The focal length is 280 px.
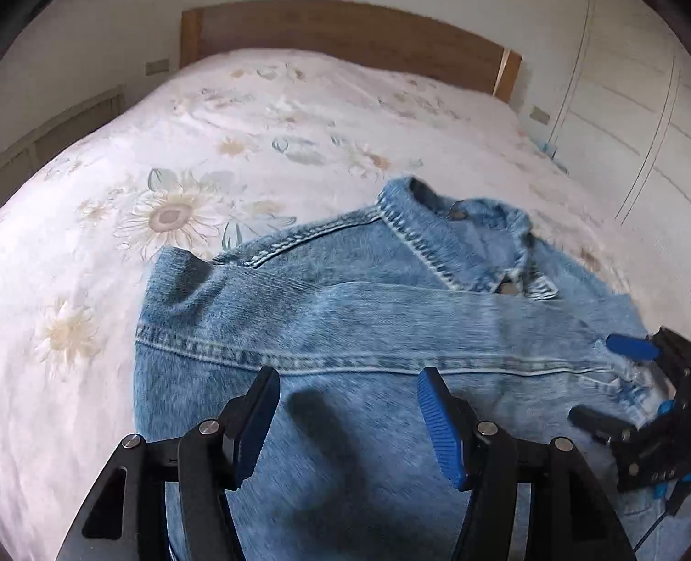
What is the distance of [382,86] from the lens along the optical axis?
2.767 ft

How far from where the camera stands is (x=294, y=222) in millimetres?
251

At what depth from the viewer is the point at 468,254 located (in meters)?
0.22

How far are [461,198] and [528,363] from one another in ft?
0.82

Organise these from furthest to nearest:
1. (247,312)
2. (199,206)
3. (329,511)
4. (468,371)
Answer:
1. (199,206)
2. (247,312)
3. (468,371)
4. (329,511)

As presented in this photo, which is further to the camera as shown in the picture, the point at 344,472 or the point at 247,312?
the point at 247,312

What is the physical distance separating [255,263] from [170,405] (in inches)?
4.41

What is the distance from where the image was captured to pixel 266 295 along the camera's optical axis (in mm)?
171

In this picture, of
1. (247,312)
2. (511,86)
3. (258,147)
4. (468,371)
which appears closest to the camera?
(468,371)

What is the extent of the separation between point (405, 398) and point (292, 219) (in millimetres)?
189

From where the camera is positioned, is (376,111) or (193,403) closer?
(193,403)

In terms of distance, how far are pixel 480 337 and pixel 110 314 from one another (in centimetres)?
25.2

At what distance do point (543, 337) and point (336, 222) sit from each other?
7.59 inches

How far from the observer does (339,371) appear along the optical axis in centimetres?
13.4

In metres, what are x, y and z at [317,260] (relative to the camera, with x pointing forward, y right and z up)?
(0.203, -0.020, 0.014)

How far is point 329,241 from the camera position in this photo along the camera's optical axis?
0.22 metres

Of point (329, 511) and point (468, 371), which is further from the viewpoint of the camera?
point (468, 371)

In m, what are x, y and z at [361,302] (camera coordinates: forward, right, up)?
(0.170, 0.009, -0.013)

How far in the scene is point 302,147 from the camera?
391mm

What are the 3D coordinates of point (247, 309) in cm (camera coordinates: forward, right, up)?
(16.0, -5.8, -1.7)

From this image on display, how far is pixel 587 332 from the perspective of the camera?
0.17m

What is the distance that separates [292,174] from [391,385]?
273mm

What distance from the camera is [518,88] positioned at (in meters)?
1.20
